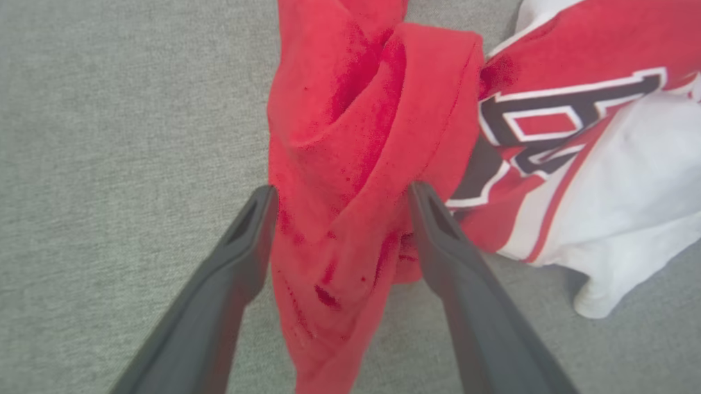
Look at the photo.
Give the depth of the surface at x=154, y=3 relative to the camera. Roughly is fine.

19 cm

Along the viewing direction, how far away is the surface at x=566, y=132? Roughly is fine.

12 cm

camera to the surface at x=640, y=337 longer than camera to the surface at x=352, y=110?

yep

